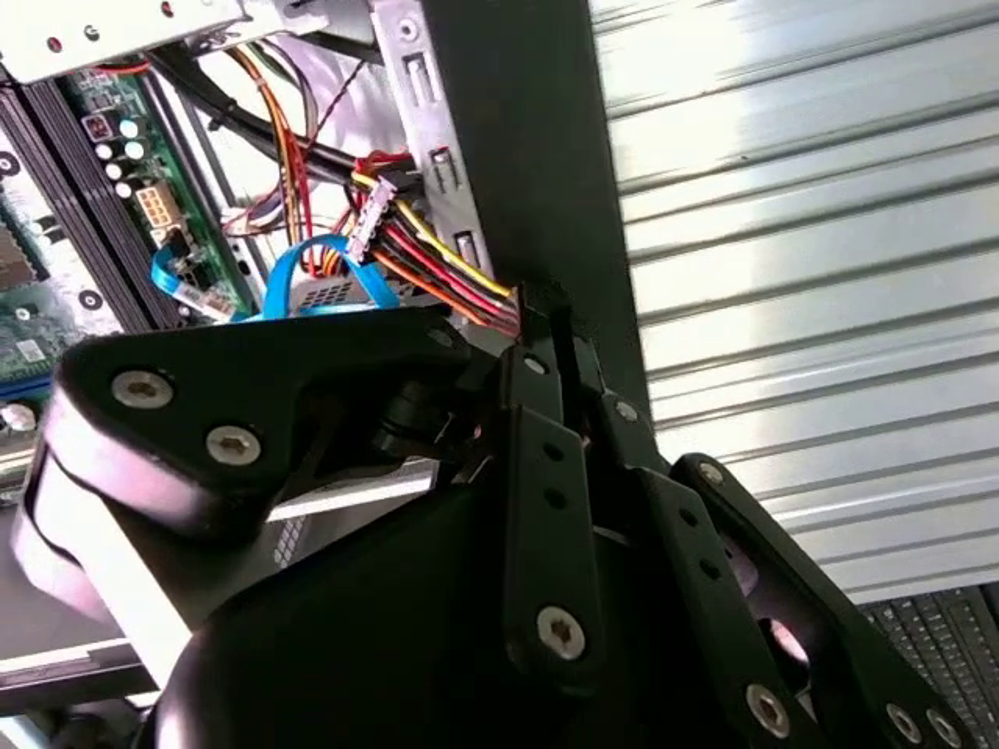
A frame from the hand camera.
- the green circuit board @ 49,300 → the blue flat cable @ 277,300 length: 25.2 centimetres
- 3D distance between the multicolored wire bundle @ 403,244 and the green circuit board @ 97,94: 22.2 centimetres
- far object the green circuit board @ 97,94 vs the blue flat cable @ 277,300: The green circuit board
